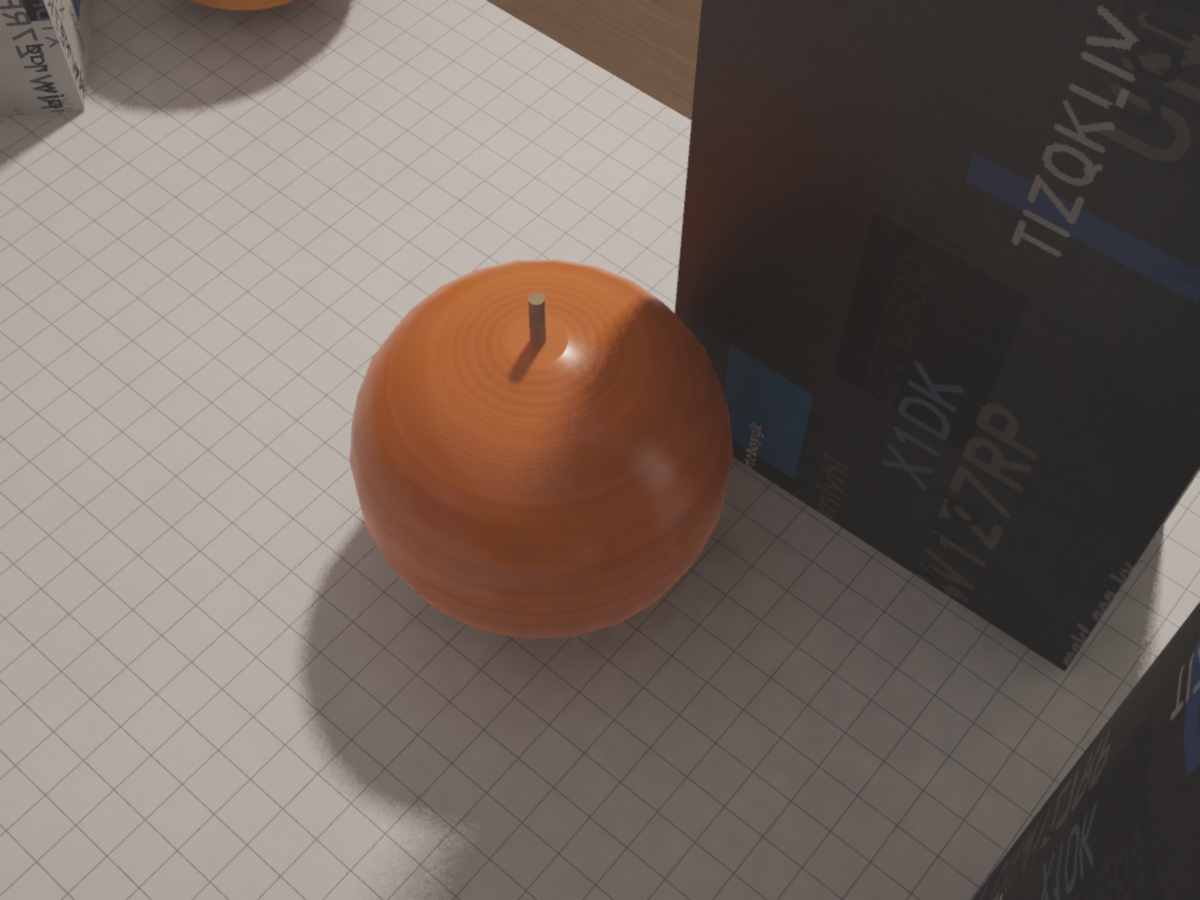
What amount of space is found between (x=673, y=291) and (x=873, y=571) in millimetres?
76

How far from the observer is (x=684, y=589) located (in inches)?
10.46

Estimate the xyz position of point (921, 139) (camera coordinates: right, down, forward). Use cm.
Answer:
(4.3, -4.2, 19.4)

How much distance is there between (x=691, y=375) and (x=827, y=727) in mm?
69

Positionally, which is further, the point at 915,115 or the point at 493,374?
the point at 493,374

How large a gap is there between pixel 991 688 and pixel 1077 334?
3.20 inches

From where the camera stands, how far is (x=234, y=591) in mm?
264

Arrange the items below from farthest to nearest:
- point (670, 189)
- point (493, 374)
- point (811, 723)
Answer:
point (670, 189) → point (811, 723) → point (493, 374)

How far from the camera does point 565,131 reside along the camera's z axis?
1.088 ft

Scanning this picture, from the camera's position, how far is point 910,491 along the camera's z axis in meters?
0.250

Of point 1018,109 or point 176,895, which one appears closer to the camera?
point 1018,109

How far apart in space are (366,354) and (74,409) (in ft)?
0.192

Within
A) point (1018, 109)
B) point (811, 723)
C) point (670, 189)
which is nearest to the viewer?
point (1018, 109)

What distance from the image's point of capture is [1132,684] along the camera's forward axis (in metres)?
0.256

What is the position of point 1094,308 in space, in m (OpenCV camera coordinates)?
(0.067, -0.019, 0.194)

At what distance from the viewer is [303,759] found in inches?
9.71

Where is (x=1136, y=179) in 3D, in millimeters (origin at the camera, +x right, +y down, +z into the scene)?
(65, -33, 175)

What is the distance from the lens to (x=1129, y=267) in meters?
0.185

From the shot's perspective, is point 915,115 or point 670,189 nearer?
point 915,115

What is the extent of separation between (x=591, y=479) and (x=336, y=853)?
0.256 feet

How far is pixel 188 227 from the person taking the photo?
314 millimetres

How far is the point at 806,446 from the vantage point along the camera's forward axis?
0.262 metres

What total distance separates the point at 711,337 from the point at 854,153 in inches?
2.40
